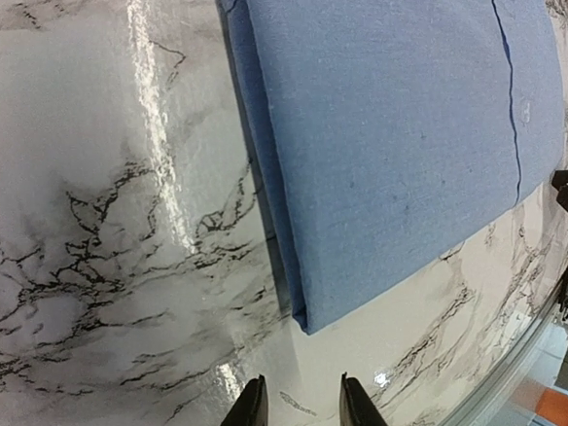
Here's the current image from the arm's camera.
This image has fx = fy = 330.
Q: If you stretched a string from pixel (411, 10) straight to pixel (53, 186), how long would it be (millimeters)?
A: roughly 128 millimeters
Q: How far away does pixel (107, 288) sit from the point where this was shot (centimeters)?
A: roughly 8.0 centimeters
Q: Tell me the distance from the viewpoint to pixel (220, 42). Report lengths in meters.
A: roughly 0.084 meters
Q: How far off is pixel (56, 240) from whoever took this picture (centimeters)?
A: roughly 7.2 centimeters
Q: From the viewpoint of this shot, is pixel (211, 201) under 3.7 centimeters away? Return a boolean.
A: false
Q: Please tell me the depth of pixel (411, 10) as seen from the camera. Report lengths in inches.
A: roughly 3.9 inches
